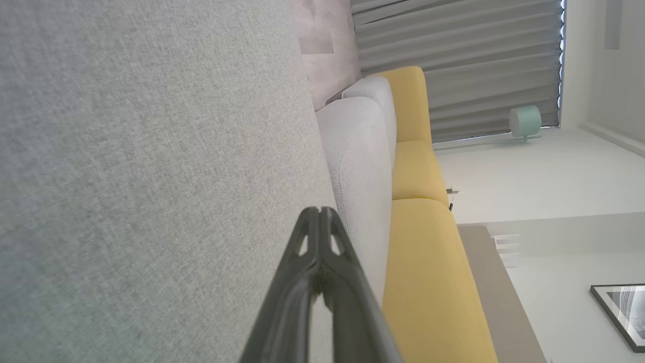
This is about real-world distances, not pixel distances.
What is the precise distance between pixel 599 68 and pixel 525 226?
2273 mm

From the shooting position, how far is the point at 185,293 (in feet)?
0.480

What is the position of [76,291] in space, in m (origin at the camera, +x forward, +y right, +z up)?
(0.102, -0.088, -0.039)

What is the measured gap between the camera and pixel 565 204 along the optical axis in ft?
6.226

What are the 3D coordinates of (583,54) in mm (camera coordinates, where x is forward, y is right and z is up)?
(2945, 2574, 1257)

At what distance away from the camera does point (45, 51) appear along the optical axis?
102mm

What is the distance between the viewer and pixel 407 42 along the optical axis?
3.296 m

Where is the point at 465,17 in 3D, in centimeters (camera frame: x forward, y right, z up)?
(309.3, 145.4, 167.1)

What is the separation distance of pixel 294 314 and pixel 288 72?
1.013 ft

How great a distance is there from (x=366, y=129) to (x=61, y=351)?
0.971 m

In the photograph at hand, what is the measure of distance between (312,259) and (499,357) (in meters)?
1.361

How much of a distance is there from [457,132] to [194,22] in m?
3.776

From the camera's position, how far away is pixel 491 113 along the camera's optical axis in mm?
3381

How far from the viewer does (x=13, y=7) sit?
0.094 metres

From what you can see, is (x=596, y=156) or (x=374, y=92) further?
(x=596, y=156)

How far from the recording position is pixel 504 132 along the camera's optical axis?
11.253 feet

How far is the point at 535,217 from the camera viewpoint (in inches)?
71.93

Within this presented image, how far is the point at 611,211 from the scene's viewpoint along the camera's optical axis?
1730 mm

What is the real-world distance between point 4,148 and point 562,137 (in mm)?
3875

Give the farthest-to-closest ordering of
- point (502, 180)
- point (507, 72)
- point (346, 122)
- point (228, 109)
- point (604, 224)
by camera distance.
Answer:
1. point (507, 72)
2. point (502, 180)
3. point (604, 224)
4. point (346, 122)
5. point (228, 109)

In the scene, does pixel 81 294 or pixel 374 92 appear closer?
pixel 81 294

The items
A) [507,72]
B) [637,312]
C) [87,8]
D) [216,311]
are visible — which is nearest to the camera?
[87,8]

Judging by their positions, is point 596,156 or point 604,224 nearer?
point 604,224
